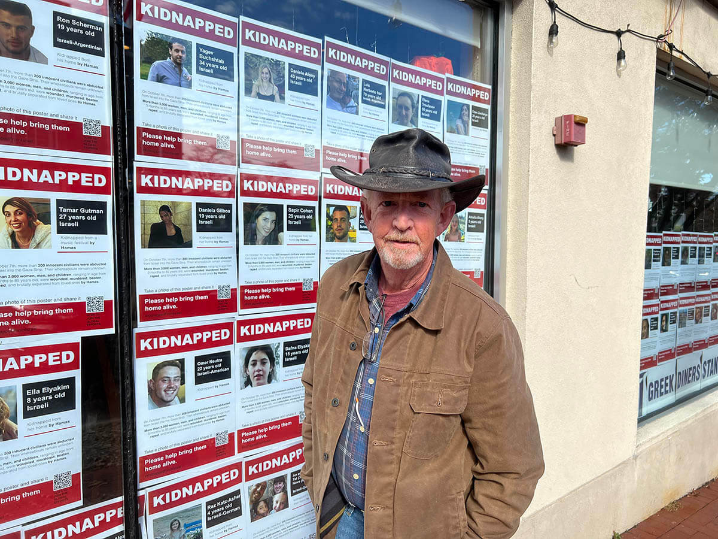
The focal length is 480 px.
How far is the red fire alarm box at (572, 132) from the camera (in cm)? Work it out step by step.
Edge pixels: (552, 130), (585, 130)
Real span ≈ 19.2 cm
Apparent span = 585 - 552 = 33 px
Depth = focal length * real span / apparent span = 480 * 19.2 / 33 = 279.3 cm
